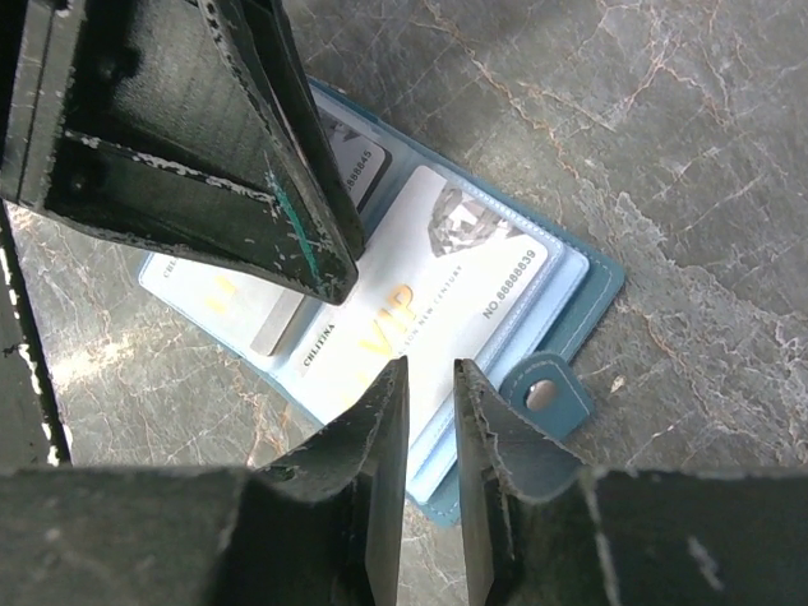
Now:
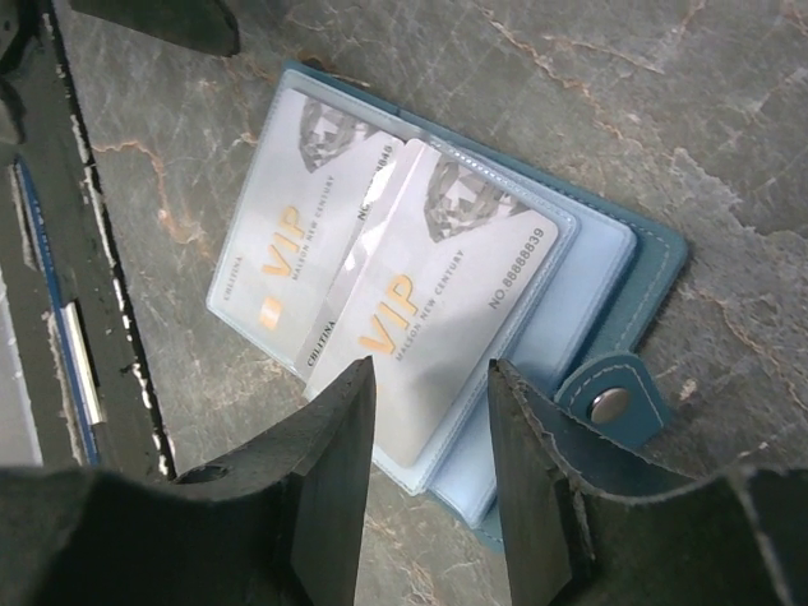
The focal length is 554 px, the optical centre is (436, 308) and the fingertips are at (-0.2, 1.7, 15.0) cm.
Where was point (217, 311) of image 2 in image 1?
[158, 295]
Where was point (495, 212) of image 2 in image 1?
[493, 234]
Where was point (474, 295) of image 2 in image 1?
[469, 305]
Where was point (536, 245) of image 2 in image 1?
[528, 264]
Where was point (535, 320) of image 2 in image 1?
[522, 329]
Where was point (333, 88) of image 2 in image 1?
[317, 88]
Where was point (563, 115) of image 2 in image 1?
[531, 151]
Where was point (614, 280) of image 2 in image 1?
[568, 296]
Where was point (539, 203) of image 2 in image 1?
[533, 230]
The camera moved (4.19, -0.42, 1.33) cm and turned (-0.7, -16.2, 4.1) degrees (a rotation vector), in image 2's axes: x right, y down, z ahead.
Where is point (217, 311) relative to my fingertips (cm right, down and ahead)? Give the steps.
Match in image 1: (158, 295)
Lens distortion: small
With the camera's turn undone = (158, 295) rotated by (0.7, 16.2, -4.1) degrees = (333, 302)
Shift in x = 333 - 217 = 116 px
Pixels from centre = 333 - 436 = -103 px
Depth = (focal length × move right - pixels from centre × move ahead) / shift = (554 × 4.19 - (-103) × 1.33) / 116 = (2321.26 - (-136.99)) / 116 = 2458.25 / 116 = 21.2 cm
Right of the camera = (x - centre x) × depth / focal length = (217 - 436) × 21.2 / 554 = -8.4 cm
Down from the camera = (y - centre y) × depth / focal length = (311 - 308) × 21.2 / 554 = 0.1 cm
From the fingertips = (right, down, depth) - fingertips = (-8.4, 0.1, 21.2) - (-0.2, 1.7, 15.0) = (-8.2, -1.6, 6.2) cm
Would closing now pinch that exact spot? no
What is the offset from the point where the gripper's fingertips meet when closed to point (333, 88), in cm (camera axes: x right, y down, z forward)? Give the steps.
Match in image 1: (317, 88)
Lens distortion: small
With the camera's turn undone = (317, 88) rotated by (0.7, 16.2, -4.1) degrees = (460, 89)
Shift in x = 460 - 333 = 127 px
Pixels from centre = 460 - 436 = 24 px
Depth = (focal length × move right - pixels from centre × move ahead) / shift = (554 × 4.19 - 24 × 1.33) / 127 = (2321.26 - 31.92) / 127 = 2289.34 / 127 = 18.0 cm
Right of the camera = (x - centre x) × depth / focal length = (333 - 436) × 18.0 / 554 = -3.3 cm
Down from the camera = (y - centre y) × depth / focal length = (88 - 308) × 18.0 / 554 = -7.1 cm
From the fingertips = (right, down, depth) - fingertips = (-3.3, -7.1, 18.0) - (-0.2, 1.7, 15.0) = (-3.1, -8.8, 3.0) cm
Would closing now pinch that exact spot? no
